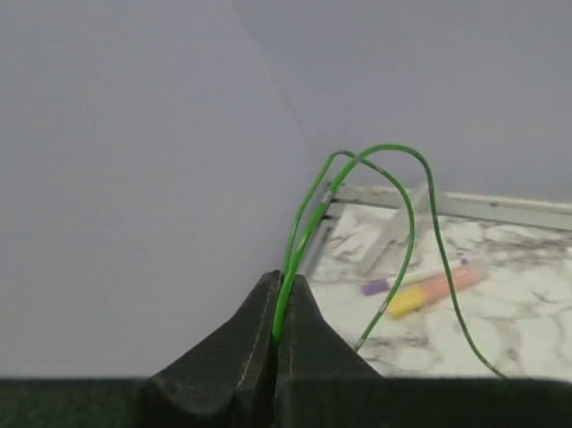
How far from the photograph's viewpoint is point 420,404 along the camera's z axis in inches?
1.26

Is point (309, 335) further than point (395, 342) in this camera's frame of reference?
No

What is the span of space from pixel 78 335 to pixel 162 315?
0.314ft

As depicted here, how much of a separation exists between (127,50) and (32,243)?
0.181 metres

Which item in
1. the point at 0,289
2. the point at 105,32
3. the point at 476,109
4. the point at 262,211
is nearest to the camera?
the point at 0,289

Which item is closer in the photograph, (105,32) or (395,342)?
(105,32)

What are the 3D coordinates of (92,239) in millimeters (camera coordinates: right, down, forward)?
(-165, 21, 475)

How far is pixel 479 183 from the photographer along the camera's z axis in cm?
65.8

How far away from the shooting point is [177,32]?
0.524m

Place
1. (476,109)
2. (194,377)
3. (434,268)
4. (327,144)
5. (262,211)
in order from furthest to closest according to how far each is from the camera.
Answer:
(327,144), (262,211), (434,268), (476,109), (194,377)

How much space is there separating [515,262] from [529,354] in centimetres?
10.8

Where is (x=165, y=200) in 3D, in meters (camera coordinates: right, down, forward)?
(-0.117, -0.014, 0.539)

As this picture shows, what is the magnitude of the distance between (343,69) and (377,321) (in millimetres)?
284

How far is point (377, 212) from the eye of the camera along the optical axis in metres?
0.710

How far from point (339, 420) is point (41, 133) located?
44.1cm

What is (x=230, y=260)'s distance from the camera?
2.076 ft

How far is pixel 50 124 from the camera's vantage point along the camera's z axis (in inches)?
16.89

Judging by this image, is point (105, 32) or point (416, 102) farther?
point (416, 102)

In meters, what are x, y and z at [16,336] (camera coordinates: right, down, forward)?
(-0.207, 0.094, 0.426)

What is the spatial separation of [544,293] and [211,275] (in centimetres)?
35.6

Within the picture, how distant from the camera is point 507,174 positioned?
624mm

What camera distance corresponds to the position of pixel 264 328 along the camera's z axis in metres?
0.101

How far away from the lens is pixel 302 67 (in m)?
0.626
